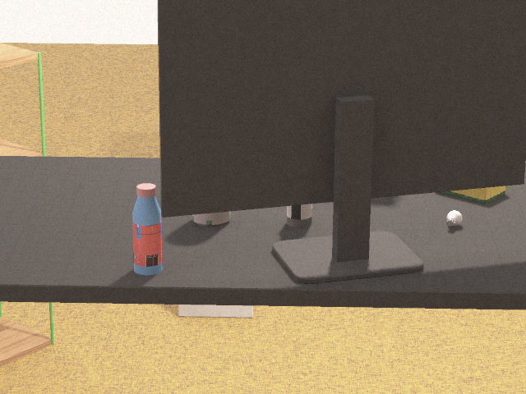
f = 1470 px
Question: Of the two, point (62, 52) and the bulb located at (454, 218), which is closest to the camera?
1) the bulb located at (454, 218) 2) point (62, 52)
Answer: 1

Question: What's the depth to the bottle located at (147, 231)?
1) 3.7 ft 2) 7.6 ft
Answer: 2

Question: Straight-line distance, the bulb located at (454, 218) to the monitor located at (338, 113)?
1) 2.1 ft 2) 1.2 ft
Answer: 2

